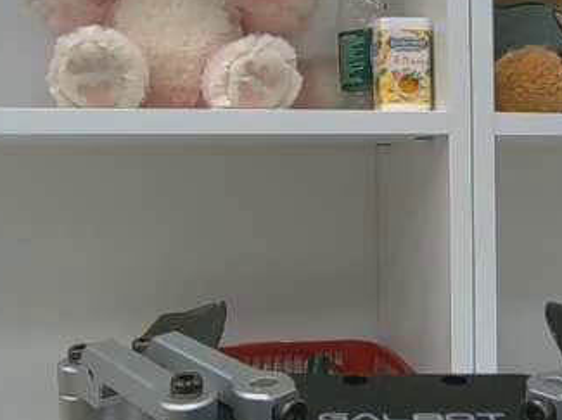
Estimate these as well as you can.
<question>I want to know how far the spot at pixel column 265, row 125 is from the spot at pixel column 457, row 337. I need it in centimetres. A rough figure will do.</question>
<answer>22 cm.</answer>
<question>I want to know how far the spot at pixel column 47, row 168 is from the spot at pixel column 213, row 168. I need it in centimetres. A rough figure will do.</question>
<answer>17 cm.</answer>
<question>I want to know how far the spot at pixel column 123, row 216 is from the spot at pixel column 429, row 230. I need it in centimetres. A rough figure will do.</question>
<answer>32 cm.</answer>
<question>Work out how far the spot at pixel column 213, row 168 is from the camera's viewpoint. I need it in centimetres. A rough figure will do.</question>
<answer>73 cm.</answer>
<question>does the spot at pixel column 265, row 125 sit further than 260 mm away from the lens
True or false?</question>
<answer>True.</answer>
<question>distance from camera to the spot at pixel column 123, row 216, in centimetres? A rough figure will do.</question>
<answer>72 cm.</answer>
